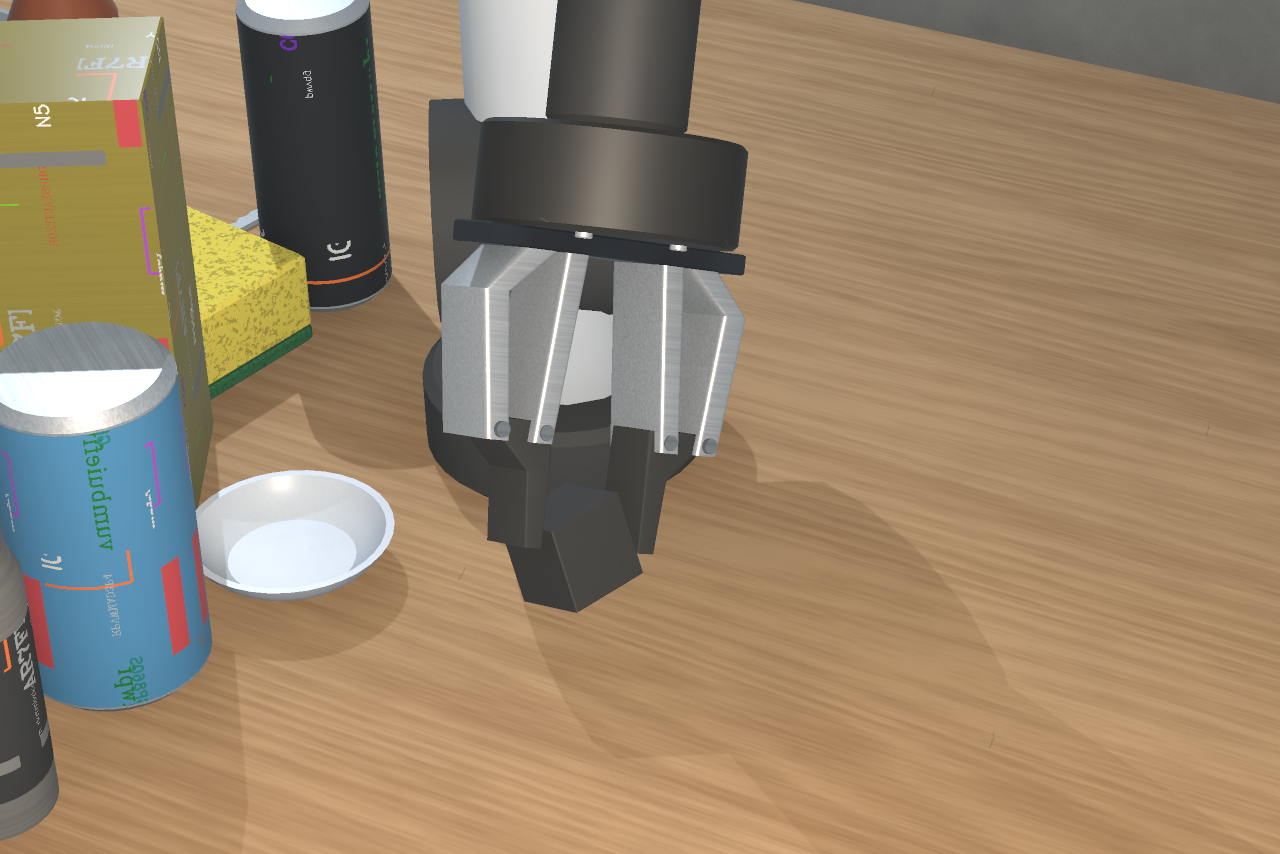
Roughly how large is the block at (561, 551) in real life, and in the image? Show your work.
Actual size ≈ 3.5 cm
Endpoints: (513, 567), (629, 529)
Apparent size = √((629 − 513)² + (567 − 529)²) = 122 px
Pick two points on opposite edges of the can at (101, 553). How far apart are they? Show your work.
Actual size ≈ 13.3 cm
Endpoints: (72, 323), (122, 709)
Apparent size = √((122 − 72)² + (709 − 323)²) = 389 px
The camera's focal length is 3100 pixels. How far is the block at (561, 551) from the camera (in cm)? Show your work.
Depth = focal length × actual size ÷ apparent size = 3100 × 3.5 ÷ 122 = 88.9 cm
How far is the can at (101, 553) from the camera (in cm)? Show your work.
Depth = focal length × actual size ÷ apparent size = 3100 × 13.3 ÷ 389 = 106.0 cm
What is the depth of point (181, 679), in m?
1.070
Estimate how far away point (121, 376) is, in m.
1.019
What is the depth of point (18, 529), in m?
1.029
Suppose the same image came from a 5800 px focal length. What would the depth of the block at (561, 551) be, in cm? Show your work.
Depth = focal length × actual size ÷ apparent size = 5800 × 3.5 ÷ 122 = 166.4 cm
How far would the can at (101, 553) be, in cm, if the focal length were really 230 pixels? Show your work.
Depth = focal length × actual size ÷ apparent size = 230 × 13.3 ÷ 389 = 7.9 cm
